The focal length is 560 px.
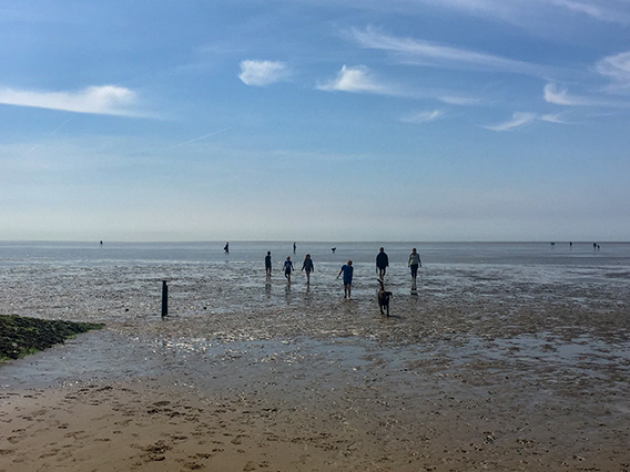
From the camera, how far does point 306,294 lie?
3164cm

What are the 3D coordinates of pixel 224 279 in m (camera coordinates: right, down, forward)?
(-7.03, 3.43, 43.11)

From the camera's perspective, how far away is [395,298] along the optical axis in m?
29.1

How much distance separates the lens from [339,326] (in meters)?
19.8

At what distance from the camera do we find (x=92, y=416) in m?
9.48

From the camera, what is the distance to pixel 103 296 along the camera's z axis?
30.7m

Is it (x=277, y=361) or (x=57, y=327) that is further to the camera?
(x=57, y=327)

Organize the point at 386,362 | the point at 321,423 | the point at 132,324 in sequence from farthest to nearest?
1. the point at 132,324
2. the point at 386,362
3. the point at 321,423

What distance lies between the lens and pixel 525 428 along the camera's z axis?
29.3 feet

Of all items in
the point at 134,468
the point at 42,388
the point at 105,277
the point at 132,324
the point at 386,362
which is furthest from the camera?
the point at 105,277

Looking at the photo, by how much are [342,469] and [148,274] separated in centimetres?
4612

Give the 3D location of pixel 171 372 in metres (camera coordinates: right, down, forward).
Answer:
(-3.36, 3.21, 12.93)

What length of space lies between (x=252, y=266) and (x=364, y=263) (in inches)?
674

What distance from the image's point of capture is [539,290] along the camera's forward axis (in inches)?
1335

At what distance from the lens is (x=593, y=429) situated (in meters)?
8.87

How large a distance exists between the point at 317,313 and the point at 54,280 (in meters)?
27.0

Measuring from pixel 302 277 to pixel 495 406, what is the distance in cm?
3419

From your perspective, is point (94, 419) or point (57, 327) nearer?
point (94, 419)

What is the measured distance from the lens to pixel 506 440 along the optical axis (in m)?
8.39

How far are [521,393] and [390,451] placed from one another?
4.26m

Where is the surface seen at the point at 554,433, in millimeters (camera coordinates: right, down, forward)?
(3736, 3102, 8673)

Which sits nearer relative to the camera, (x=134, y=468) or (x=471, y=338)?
(x=134, y=468)

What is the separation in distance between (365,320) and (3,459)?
15.0m
